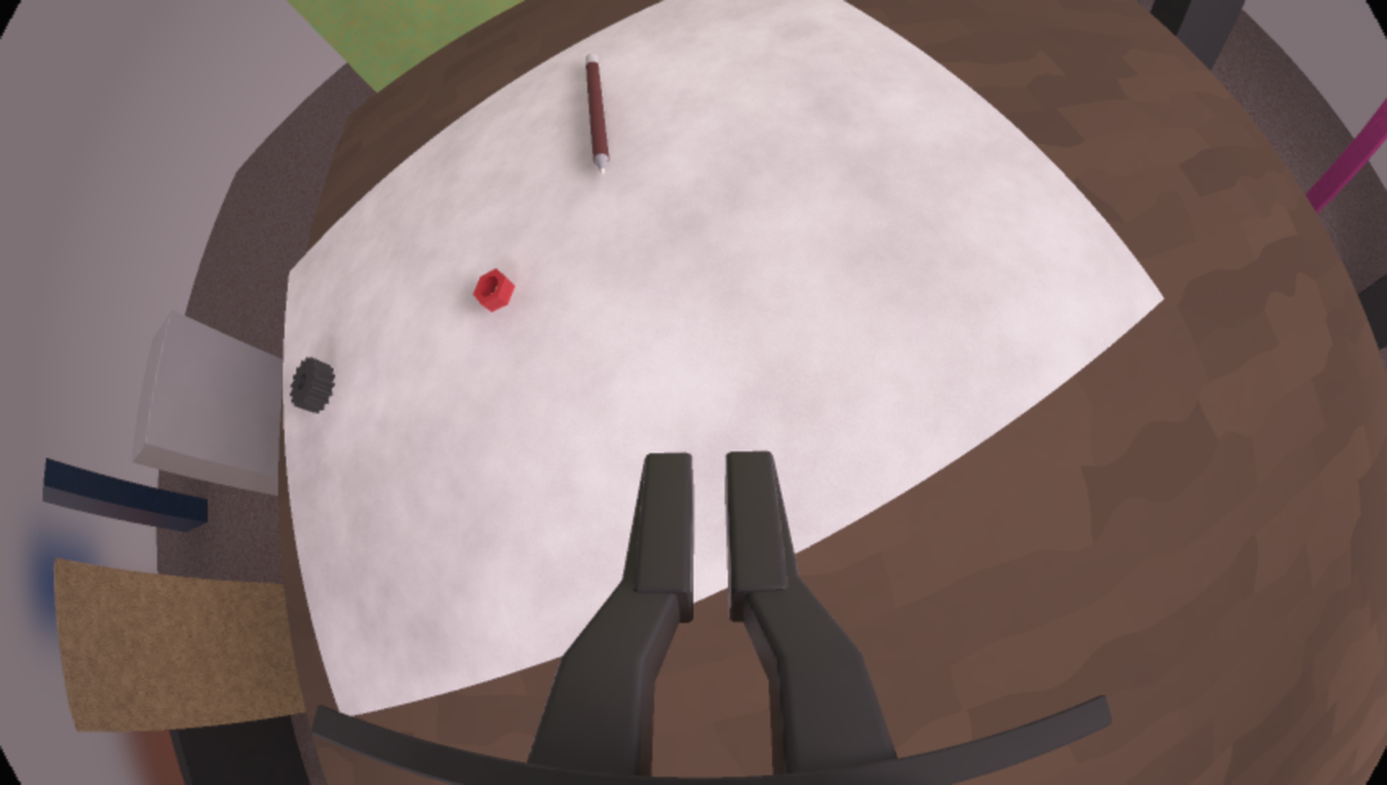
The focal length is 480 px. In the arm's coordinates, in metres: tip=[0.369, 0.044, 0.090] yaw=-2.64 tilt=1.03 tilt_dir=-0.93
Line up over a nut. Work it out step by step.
Nut: pixel (489, 285)
Spot straight below the gripper: (757, 499)
Error right in the picture ≈ -0.140 m
Error up in the picture ≈ 0.115 m
Picture right, in the arm's axes = (cos(yaw), sin(yaw)) = (cos(-2.64), sin(-2.64)) = (-0.877, -0.481)
Picture up, in the arm's axes = (-sin(yaw), cos(yaw)) = (0.481, -0.877)
Move = error right × picture right + error up × picture up = -0.140 × (-0.877, -0.481) + 0.115 × (0.481, -0.877) = (0.178, -0.034) m
Goal = tip + move = (0.369, 0.044) + (0.178, -0.034) = (0.547, 0.010) m
Length of the move = √(0.178² + (-0.034)²) = 0.181 m
Already lined up (within 0.02 m)? 0.181 ≥ 0.02, so no
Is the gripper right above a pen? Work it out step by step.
Pen: pixel (596, 113)
Spot straight below the gripper: (757, 499)
Error right in the picture ≈ -0.084 m
Error up in the picture ≈ 0.227 m
Picture right, in the arm's axes = (cos(yaw), sin(yaw)) = (cos(-2.64), sin(-2.64)) = (-0.877, -0.481)
Picture up, in the arm's axes = (-sin(yaw), cos(yaw)) = (0.481, -0.877)
Move = error right × picture right + error up × picture up = -0.084 × (-0.877, -0.481) + 0.227 × (0.481, -0.877) = (0.183, -0.159) m
Goal = tip + move = (0.369, 0.044) + (0.183, -0.159) = (0.552, -0.115) m
Length of the move = √(0.183² + (-0.159)²) = 0.242 m
Lined up (within 0.02 m)? 0.242 ≥ 0.02, so no
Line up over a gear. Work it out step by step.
Gear: pixel (314, 388)
Spot straight below the gripper: (757, 499)
Error right in the picture ≈ -0.283 m
Error up in the picture ≈ 0.065 m
Picture right, in the arm's axes = (cos(yaw), sin(yaw)) = (cos(-2.64), sin(-2.64)) = (-0.877, -0.481)
Picture up, in the arm's axes = (-sin(yaw), cos(yaw)) = (0.481, -0.877)
Move = error right × picture right + error up × picture up = -0.283 × (-0.877, -0.481) + 0.065 × (0.481, -0.877) = (0.279, 0.079) m
Goal = tip + move = (0.369, 0.044) + (0.279, 0.079) = (0.648, 0.123) m
Length of the move = √(0.279² + 0.079²) = 0.290 m
Already lined up (within 0.02 m)? 0.290 ≥ 0.02, so no
